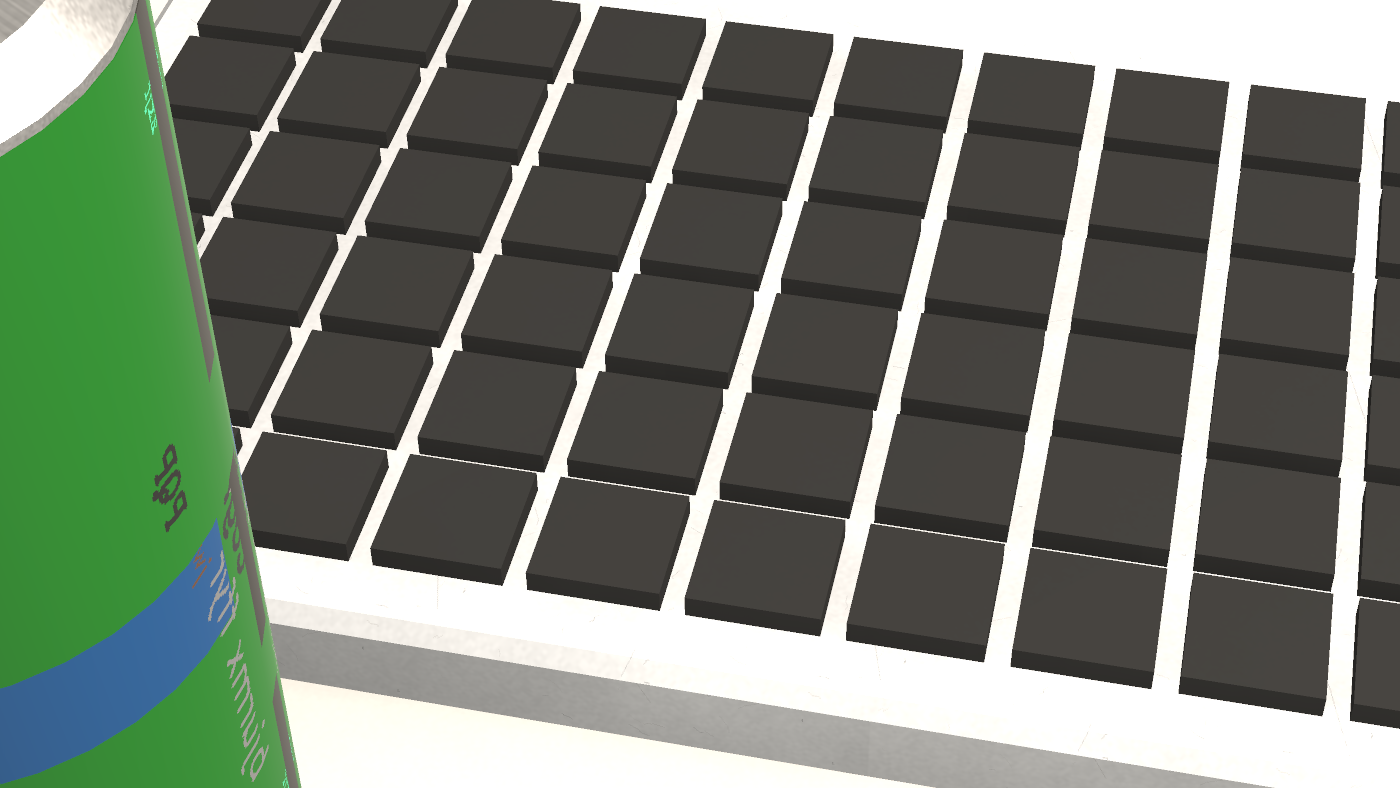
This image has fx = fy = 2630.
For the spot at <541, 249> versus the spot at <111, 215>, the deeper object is the spot at <541, 249>.
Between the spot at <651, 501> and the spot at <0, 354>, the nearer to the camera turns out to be the spot at <0, 354>.
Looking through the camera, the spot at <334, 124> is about 14.5 inches away.
